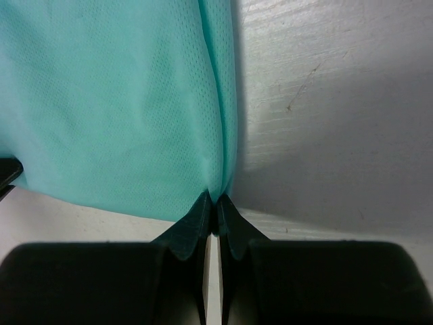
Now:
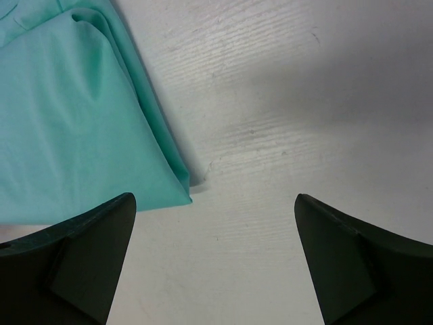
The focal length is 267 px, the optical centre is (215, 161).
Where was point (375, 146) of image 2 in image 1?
out of view
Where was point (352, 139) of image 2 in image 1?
out of view
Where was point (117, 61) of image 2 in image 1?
out of view
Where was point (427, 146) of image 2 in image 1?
out of view
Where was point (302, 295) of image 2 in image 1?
out of view
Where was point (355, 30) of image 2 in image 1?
out of view
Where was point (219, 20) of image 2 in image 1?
out of view
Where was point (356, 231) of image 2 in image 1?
on the gripper
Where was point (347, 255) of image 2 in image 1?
on the gripper
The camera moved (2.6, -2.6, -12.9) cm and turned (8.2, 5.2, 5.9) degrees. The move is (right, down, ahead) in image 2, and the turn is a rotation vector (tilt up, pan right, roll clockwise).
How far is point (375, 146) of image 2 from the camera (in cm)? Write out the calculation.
Match in image 1: out of view, so can't triangulate
Depth by eye ≈ 18.0 cm
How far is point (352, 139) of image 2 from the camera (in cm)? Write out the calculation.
Match in image 1: out of view, so can't triangulate
Depth by eye ≈ 18.2 cm
